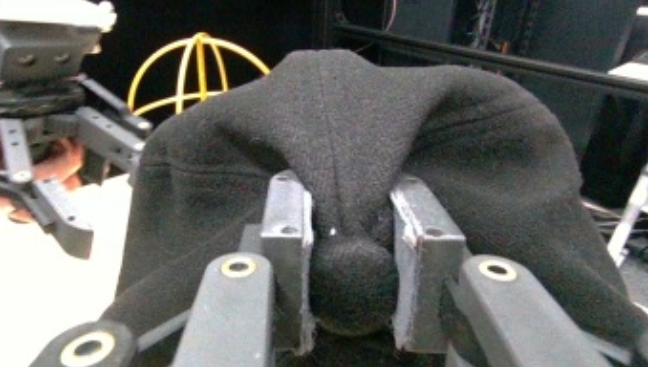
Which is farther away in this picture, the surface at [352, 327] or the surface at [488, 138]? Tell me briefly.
It's the surface at [488, 138].
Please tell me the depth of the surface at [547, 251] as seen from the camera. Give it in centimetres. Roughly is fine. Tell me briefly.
Roughly 9 cm.
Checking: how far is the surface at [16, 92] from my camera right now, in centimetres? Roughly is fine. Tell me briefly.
It's roughly 23 cm from the lens.
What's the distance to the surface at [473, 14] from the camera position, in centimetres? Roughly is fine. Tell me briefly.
I'd say 184 cm.
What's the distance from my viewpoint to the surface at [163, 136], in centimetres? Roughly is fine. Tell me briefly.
About 13 cm.
